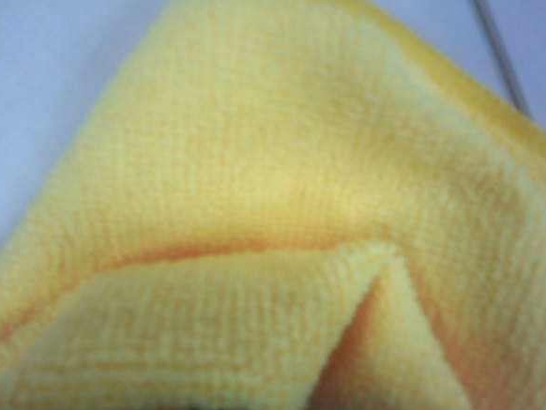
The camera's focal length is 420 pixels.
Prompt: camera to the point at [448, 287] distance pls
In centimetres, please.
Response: Around 11.1 centimetres

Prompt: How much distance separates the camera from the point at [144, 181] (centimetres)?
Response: Around 11.0 centimetres

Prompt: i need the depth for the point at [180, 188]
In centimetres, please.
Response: Around 11.2 centimetres

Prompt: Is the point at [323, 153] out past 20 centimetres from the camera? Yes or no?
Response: No

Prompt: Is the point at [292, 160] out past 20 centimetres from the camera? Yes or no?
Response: No

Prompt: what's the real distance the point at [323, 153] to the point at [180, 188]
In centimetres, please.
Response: Around 3.9 centimetres

